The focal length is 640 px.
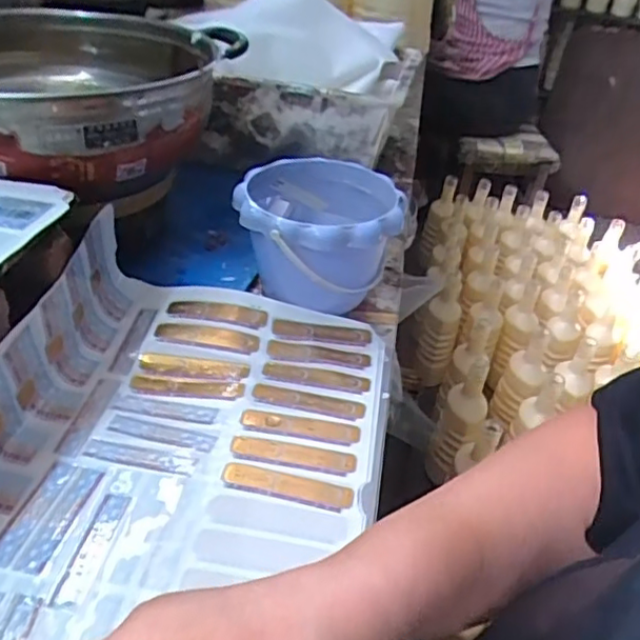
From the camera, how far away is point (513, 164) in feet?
6.658

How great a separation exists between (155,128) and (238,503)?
1.040 ft

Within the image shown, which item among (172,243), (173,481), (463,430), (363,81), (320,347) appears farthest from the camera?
(463,430)

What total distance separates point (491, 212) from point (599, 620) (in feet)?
5.089

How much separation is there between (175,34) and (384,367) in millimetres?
438

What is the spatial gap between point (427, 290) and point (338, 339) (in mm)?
391

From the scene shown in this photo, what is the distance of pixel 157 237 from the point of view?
26.41 inches

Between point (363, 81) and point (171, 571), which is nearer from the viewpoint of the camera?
point (171, 571)

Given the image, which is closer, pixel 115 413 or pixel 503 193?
pixel 115 413

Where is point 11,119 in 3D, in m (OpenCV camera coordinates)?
(-0.235, -0.153, 0.488)

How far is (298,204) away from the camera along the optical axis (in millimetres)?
640

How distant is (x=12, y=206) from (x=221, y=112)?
39.1 cm

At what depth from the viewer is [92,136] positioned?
50.8 cm

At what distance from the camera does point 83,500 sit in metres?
0.430

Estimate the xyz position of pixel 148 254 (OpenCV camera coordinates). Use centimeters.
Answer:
(-17.4, -6.7, 65.1)

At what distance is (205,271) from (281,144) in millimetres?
245

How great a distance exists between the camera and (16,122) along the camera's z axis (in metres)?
0.490

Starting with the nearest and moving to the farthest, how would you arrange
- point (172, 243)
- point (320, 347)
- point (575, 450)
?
1. point (575, 450)
2. point (320, 347)
3. point (172, 243)

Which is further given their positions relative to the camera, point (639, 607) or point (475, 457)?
point (475, 457)

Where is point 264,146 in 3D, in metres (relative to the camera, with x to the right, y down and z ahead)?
(-0.072, -0.225, 0.833)

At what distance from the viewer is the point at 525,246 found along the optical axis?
1.544 metres

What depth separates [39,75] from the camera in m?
0.672

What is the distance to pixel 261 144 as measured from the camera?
832 millimetres
